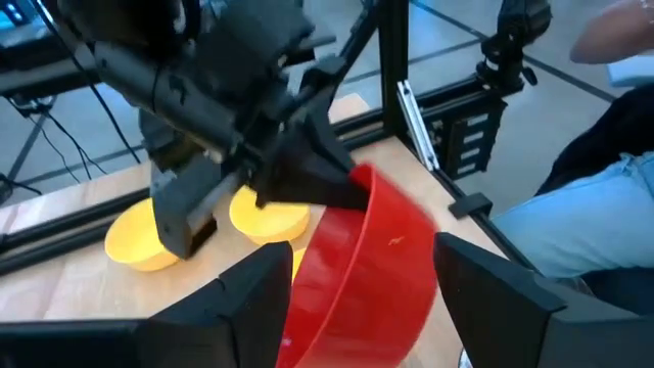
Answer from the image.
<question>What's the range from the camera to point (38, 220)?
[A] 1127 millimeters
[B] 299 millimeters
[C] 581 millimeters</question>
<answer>[C]</answer>
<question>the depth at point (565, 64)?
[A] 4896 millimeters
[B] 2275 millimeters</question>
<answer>[B]</answer>
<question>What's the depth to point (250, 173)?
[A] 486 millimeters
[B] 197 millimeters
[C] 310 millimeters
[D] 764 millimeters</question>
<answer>[B]</answer>
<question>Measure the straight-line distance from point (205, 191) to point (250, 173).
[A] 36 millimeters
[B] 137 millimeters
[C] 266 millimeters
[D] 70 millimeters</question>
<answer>[A]</answer>
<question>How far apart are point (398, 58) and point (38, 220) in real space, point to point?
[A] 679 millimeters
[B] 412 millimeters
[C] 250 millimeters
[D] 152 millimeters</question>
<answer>[A]</answer>
